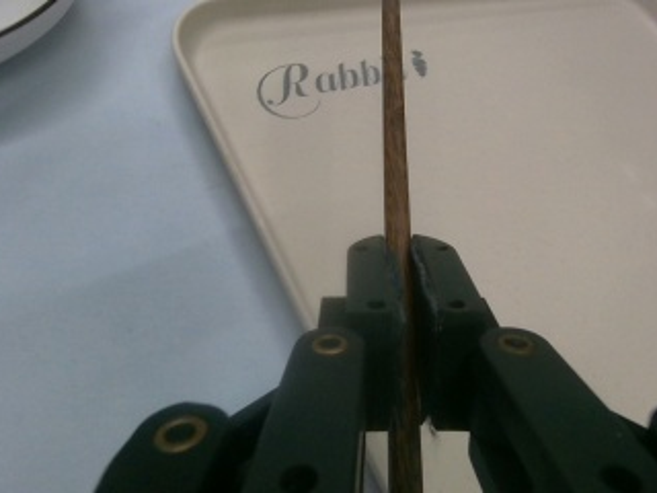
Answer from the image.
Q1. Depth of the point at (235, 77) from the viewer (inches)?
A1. Depth: 8in.

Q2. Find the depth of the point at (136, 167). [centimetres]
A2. It's 17cm away.

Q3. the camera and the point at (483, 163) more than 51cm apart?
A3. No.

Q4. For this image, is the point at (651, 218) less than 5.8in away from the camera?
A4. No.

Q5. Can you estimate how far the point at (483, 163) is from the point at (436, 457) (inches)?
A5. Approximately 5in.

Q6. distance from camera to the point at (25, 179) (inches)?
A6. 6in from the camera.

